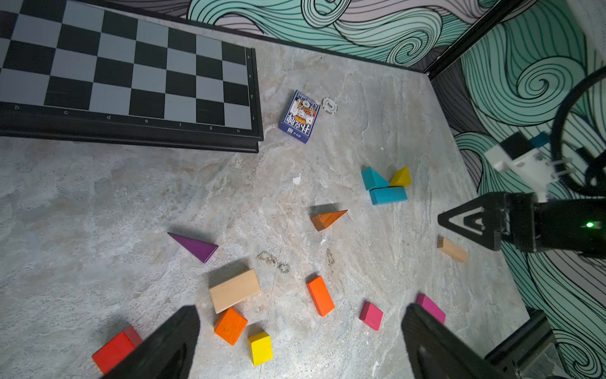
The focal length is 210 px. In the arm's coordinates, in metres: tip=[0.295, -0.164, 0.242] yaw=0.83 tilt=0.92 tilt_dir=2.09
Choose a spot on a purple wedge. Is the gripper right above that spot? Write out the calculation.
Purple wedge: pixel (195, 247)
Where the gripper would land: (239, 295)
Gap right in the image ~ -0.059 m
Gap up in the image ~ 0.052 m
Image right, in the arm's axes = (cos(yaw), sin(yaw)) = (cos(0.83), sin(0.83)) = (0.675, 0.738)
Image up, in the arm's axes = (-sin(yaw), cos(yaw)) = (-0.738, 0.675)
Move = gap right * image right + gap up * image up = -0.059 * (0.675, 0.738) + 0.052 * (-0.738, 0.675) = (-0.078, -0.008) m
Target = tip + move = (0.295, -0.164) + (-0.078, -0.008) = (0.217, -0.172) m
Distance to move = sqrt((-0.078)**2 + (-0.008)**2) = 0.078 m
Lined up (within 0.02 m)? 0.078 >= 0.02, so no
